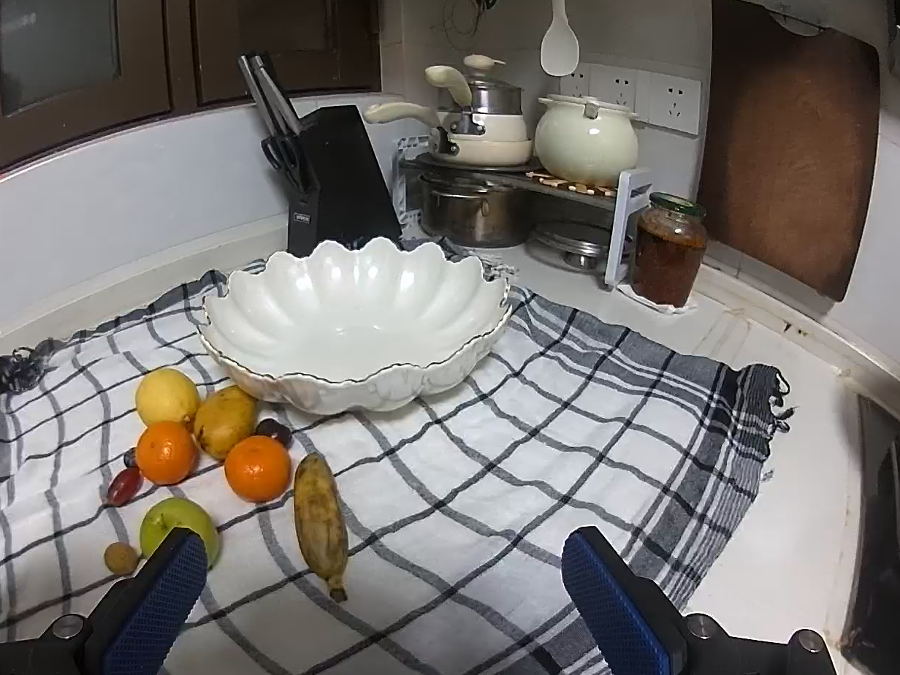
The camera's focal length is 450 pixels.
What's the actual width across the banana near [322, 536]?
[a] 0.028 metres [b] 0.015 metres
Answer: [a] 0.028 metres
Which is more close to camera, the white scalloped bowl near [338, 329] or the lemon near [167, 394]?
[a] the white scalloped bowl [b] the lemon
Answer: [b] the lemon
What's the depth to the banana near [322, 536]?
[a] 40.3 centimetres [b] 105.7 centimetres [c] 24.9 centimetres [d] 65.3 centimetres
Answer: [c] 24.9 centimetres
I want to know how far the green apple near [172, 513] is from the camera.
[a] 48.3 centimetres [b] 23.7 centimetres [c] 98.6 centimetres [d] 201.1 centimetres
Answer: [b] 23.7 centimetres
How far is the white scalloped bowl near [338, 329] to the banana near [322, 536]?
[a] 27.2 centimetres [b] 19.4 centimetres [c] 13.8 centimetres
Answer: [a] 27.2 centimetres
